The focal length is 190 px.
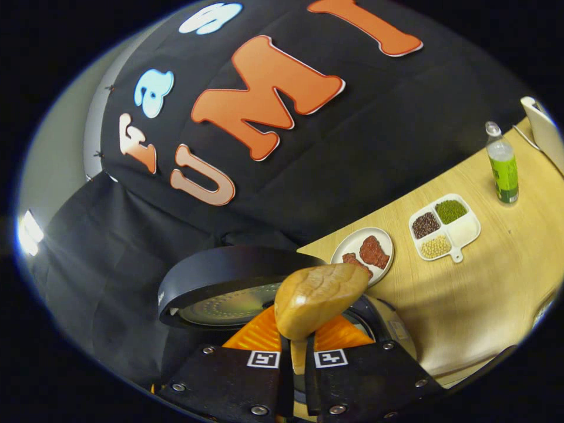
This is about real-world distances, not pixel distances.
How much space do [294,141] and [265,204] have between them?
0.941 feet

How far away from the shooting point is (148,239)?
81.1 cm

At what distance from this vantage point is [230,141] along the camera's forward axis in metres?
0.514

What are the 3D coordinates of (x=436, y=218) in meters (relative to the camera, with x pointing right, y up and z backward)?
(0.353, -0.015, -0.326)

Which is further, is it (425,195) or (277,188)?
(277,188)

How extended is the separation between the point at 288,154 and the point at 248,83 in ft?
0.852

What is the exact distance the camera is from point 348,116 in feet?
1.268

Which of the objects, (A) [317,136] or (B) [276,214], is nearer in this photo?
(A) [317,136]

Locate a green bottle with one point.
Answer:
(503, 171)

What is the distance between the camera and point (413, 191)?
45.7 cm

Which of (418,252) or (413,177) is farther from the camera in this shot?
(413,177)

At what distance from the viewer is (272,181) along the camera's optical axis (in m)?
0.597

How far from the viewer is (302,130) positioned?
44.9 centimetres

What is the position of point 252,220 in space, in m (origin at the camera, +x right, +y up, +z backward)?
(-0.121, -0.042, -0.759)

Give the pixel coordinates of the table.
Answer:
[480,294]

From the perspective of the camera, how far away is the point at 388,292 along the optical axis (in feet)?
1.086

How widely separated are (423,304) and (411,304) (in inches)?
1.07

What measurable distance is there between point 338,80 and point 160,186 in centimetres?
80.5

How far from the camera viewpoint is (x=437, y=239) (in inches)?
11.62
